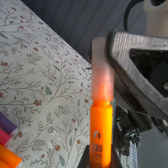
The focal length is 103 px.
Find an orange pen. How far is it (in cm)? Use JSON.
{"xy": [100, 127], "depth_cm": 6.5}
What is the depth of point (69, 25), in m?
0.558
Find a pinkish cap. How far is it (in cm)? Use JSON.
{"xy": [101, 71], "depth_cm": 6.3}
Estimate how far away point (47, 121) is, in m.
0.252
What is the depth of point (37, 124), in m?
0.235
